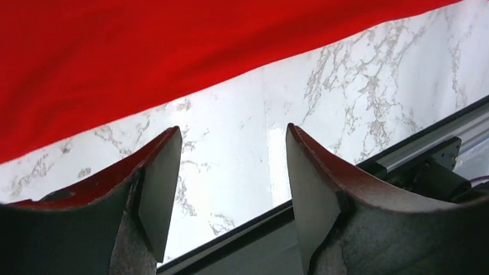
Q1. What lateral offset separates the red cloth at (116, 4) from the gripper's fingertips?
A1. From here, 3.0in to the left.

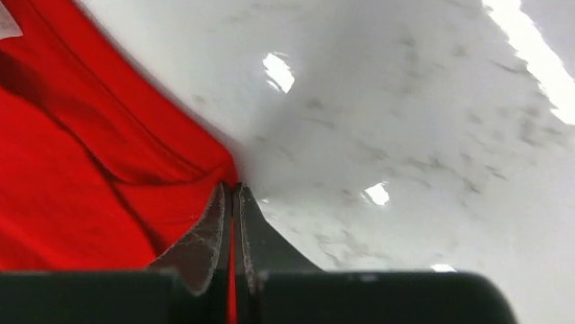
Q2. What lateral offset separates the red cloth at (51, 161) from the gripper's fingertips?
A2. From here, 3.1in to the left.

